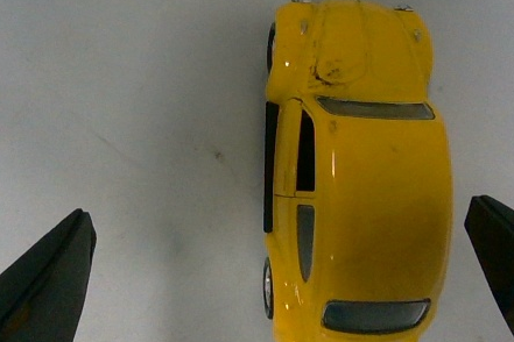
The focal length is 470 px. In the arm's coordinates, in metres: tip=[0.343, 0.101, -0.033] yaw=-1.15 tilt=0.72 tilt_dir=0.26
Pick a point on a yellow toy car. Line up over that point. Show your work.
Yellow toy car: pixel (358, 187)
Spot straight below the gripper: (231, 208)
Offset right in the image ≈ 0.019 m
Offset up in the image ≈ 0.005 m
Image right, in the arm's axes = (cos(yaw), sin(yaw)) = (cos(-1.15), sin(-1.15)) = (0.408, -0.913)
Image up, in the arm's axes = (-sin(yaw), cos(yaw)) = (0.913, 0.408)
Move = offset right × image right + offset up × image up = 0.019 × (0.408, -0.913) + 0.005 × (0.913, 0.408) = (0.012, -0.015) m
Goal = tip + move = (0.343, 0.101) + (0.012, -0.015) = (0.355, 0.086) m
Length of the move = √(0.012² + (-0.015)²) = 0.019 m
Lined up before moving (within 0.02 m)? 0.019 < 0.02, so yes
